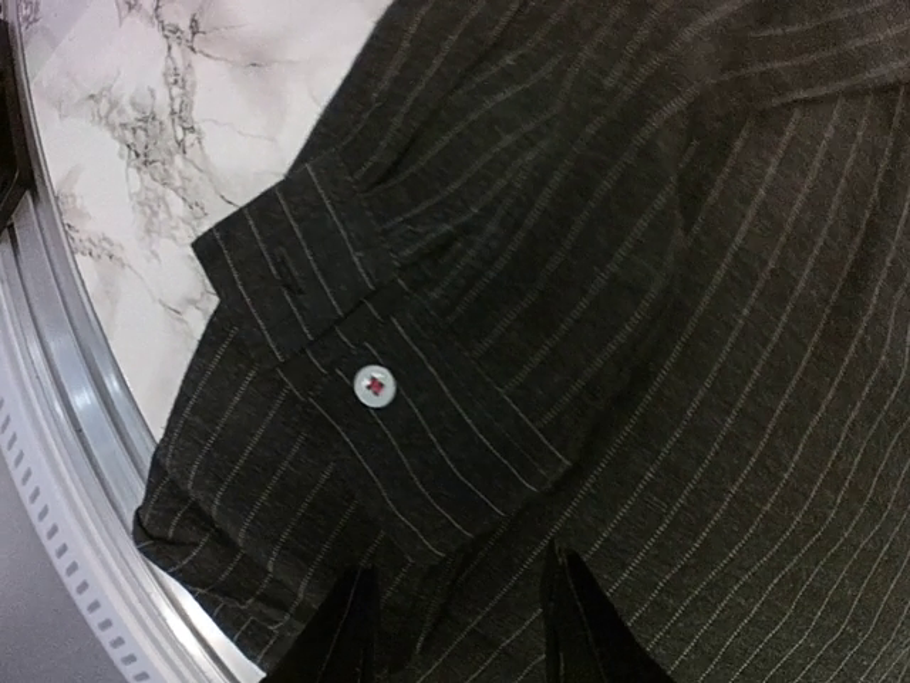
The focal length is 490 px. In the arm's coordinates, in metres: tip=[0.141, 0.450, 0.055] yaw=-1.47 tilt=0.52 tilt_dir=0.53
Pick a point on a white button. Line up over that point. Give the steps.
White button: pixel (374, 383)
Going straight down, the gripper lands at: (473, 535)
Gap right in the picture ≈ -0.027 m
Gap up in the picture ≈ 0.040 m
Picture right, in the arm's axes = (cos(yaw), sin(yaw)) = (cos(-1.47), sin(-1.47)) = (0.101, -0.995)
Picture up, in the arm's axes = (-sin(yaw), cos(yaw)) = (0.995, 0.101)
Move = gap right · picture right + gap up · picture up = -0.027 · (0.101, -0.995) + 0.040 · (0.995, 0.101) = (0.037, 0.031) m
Target = tip + move = (0.141, 0.450) + (0.037, 0.031) = (0.178, 0.481) m
Distance to move = √(0.037² + 0.031²) = 0.048 m
Lined up before moving (within 0.02 m)? 0.048 ≥ 0.02, so no
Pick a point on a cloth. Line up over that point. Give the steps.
Cloth: pixel (509, 214)
Going straight down, the gripper lands at: (473, 535)
Gap right in the picture ≈ 0.010 m
Gap up in the picture ≈ 0.083 m
Picture right, in the arm's axes = (cos(yaw), sin(yaw)) = (cos(-1.47), sin(-1.47)) = (0.101, -0.995)
Picture up, in the arm's axes = (-sin(yaw), cos(yaw)) = (0.995, 0.101)
Move = gap right · picture right + gap up · picture up = 0.010 · (0.101, -0.995) + 0.083 · (0.995, 0.101) = (0.084, -0.002) m
Target = tip + move = (0.141, 0.450) + (0.084, -0.002) = (0.225, 0.448) m
Distance to move = √(0.084² + (-0.002)²) = 0.084 m
Lined up before moving (within 0.02 m)? 0.084 ≥ 0.02, so no
